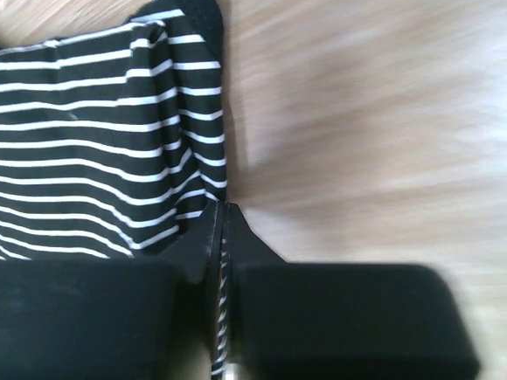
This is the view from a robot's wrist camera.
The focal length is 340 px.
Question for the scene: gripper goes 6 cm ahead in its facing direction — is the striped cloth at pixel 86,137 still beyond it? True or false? false
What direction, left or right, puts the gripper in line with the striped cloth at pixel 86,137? left
